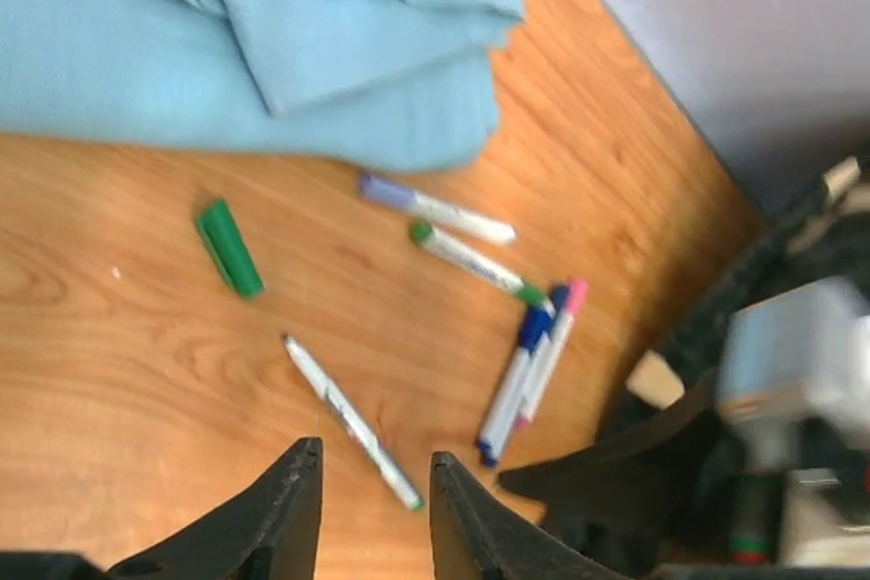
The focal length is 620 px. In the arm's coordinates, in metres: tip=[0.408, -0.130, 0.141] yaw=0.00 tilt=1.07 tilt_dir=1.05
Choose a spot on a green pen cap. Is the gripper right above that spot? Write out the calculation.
Green pen cap: at (217, 228)
Going straight down, the gripper lands at: (154, 417)
Gap right in the image ≈ 0.019 m
Gap up in the image ≈ 0.077 m
Image right, in the arm's axes = (cos(yaw), sin(yaw)) = (cos(0.00), sin(0.00)) = (1.000, 0.000)
Image up, in the arm's axes = (-sin(yaw), cos(yaw)) = (0.000, 1.000)
Move = gap right * image right + gap up * image up = 0.019 * (1.000, 0.000) + 0.077 * (0.000, 1.000) = (0.019, 0.077) m
Target = tip + move = (0.408, -0.130) + (0.019, 0.077) = (0.427, -0.053) m
Distance to move = sqrt(0.019^2 + 0.077^2) = 0.079 m
Lined up (within 0.02 m)? 0.079 >= 0.02, so no
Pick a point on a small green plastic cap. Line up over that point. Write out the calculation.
Small green plastic cap: at (420, 231)
Going straight down, the gripper lands at: (154, 417)
Gap right in the image ≈ 0.139 m
Gap up in the image ≈ 0.097 m
Image right, in the arm's axes = (cos(yaw), sin(yaw)) = (cos(0.00), sin(0.00)) = (1.000, 0.000)
Image up, in the arm's axes = (-sin(yaw), cos(yaw)) = (0.000, 1.000)
Move = gap right * image right + gap up * image up = 0.139 * (1.000, 0.000) + 0.097 * (0.000, 1.000) = (0.139, 0.097) m
Target = tip + move = (0.408, -0.130) + (0.139, 0.097) = (0.547, -0.033) m
Distance to move = sqrt(0.139^2 + 0.097^2) = 0.169 m
Already lined up (within 0.02 m)? 0.169 >= 0.02, so no
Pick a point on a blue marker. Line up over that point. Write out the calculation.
Blue marker: at (540, 318)
Going straight down, the gripper lands at: (154, 417)
Gap right in the image ≈ 0.253 m
Gap up in the image ≈ 0.060 m
Image right, in the arm's axes = (cos(yaw), sin(yaw)) = (cos(0.00), sin(0.00)) = (1.000, 0.000)
Image up, in the arm's axes = (-sin(yaw), cos(yaw)) = (0.000, 1.000)
Move = gap right * image right + gap up * image up = 0.253 * (1.000, 0.000) + 0.060 * (0.000, 1.000) = (0.253, 0.060) m
Target = tip + move = (0.408, -0.130) + (0.253, 0.060) = (0.661, -0.070) m
Distance to move = sqrt(0.253^2 + 0.060^2) = 0.260 m
Already lined up (within 0.02 m)? 0.260 >= 0.02, so no
